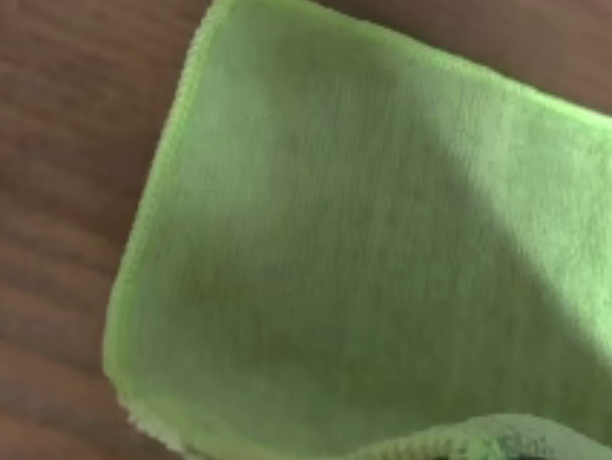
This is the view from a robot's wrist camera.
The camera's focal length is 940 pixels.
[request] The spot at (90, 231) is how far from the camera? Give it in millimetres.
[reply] Approximately 253 millimetres
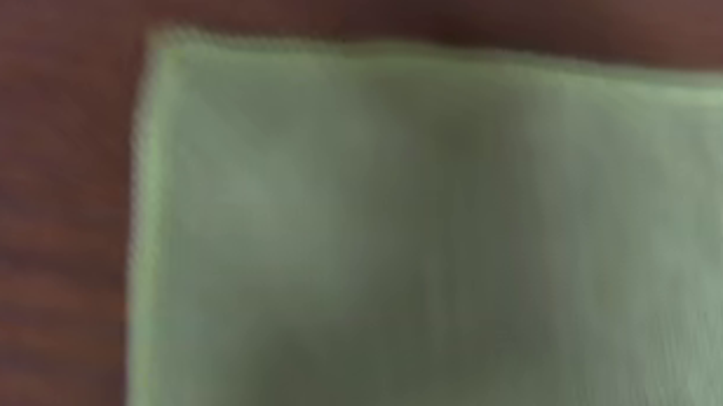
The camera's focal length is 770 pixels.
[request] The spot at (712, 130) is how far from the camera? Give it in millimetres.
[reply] Approximately 205 millimetres
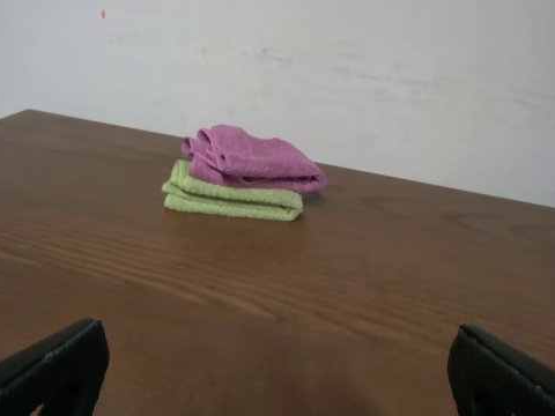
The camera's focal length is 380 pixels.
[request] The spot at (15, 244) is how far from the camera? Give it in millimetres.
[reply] Approximately 360 millimetres
